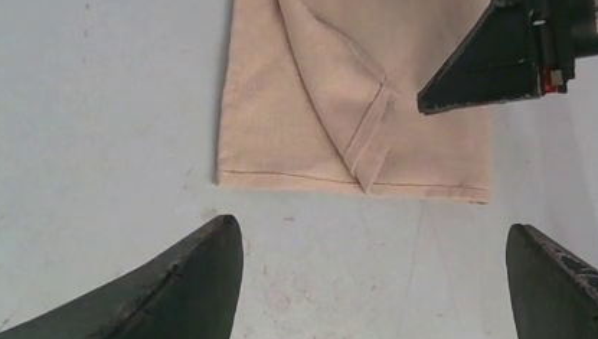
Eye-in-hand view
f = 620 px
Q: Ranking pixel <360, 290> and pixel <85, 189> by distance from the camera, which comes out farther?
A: That's pixel <360, 290>.
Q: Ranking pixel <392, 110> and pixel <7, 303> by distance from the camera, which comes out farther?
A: That's pixel <392, 110>.
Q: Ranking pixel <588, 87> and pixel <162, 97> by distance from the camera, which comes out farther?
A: That's pixel <588, 87>.
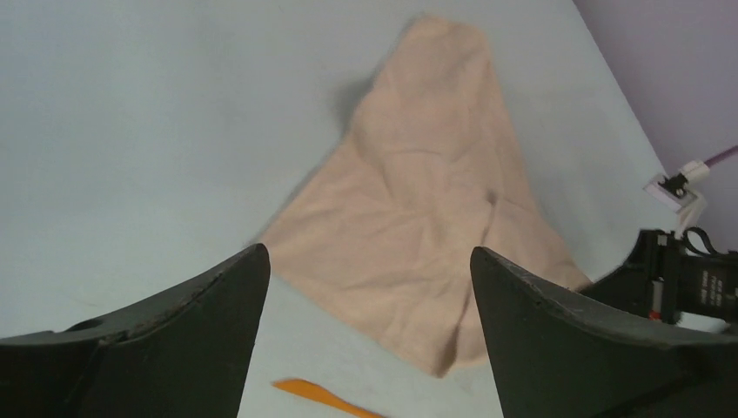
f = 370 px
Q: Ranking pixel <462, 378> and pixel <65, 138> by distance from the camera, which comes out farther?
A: That's pixel <462, 378>.
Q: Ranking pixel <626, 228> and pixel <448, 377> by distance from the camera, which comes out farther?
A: That's pixel <626, 228>.
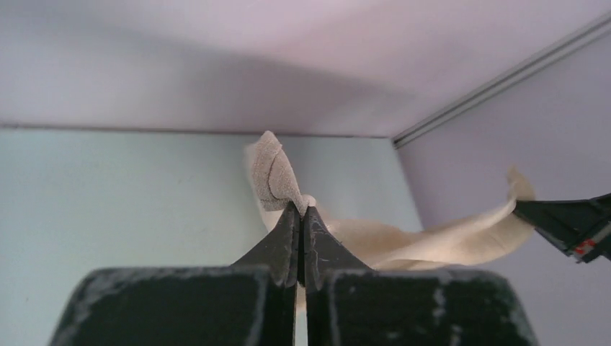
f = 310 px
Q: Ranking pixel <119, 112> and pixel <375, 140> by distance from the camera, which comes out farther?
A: That's pixel <375, 140>.
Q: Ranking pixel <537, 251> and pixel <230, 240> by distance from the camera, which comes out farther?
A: That's pixel <537, 251>.
